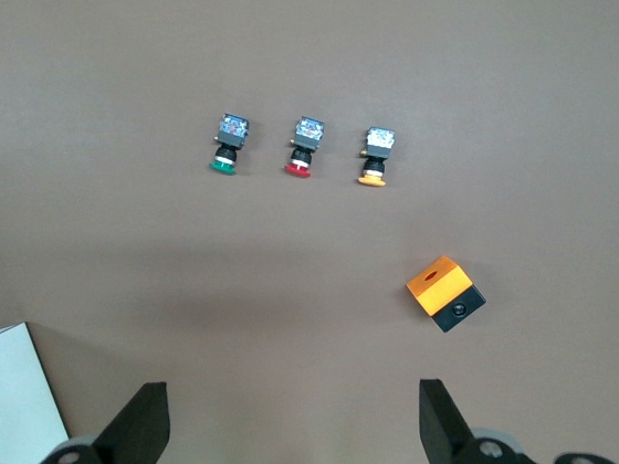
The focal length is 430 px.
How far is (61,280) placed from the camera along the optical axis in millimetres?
658

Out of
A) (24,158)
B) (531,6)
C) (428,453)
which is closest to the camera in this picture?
(428,453)

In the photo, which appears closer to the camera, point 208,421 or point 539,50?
point 539,50

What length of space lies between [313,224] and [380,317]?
17.5 cm

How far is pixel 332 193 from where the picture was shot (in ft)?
2.049

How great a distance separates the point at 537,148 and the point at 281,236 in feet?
1.290

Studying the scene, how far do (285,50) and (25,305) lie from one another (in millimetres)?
550

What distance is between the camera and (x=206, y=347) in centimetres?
66.3

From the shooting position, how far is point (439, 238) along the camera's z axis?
0.627 m

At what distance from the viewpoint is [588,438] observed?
2.162 feet

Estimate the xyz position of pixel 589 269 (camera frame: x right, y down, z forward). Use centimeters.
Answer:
(42.0, 5.5, 62.3)

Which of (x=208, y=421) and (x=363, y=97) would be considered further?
(x=208, y=421)

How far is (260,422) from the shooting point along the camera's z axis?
0.678 meters

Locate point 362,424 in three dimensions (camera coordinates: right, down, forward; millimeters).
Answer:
(84, 306, 673)

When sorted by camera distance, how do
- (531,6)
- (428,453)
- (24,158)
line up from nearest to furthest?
1. (428,453)
2. (531,6)
3. (24,158)

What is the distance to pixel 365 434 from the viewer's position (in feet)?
2.214

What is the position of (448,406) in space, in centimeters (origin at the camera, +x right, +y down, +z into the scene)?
(4.2, 5.2, 12.7)

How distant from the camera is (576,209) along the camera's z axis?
0.612m

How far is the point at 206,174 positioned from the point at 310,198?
0.510 ft

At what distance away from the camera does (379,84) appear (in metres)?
0.601

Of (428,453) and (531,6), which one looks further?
(531,6)

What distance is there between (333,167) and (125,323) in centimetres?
39.6

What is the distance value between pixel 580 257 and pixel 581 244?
20 millimetres
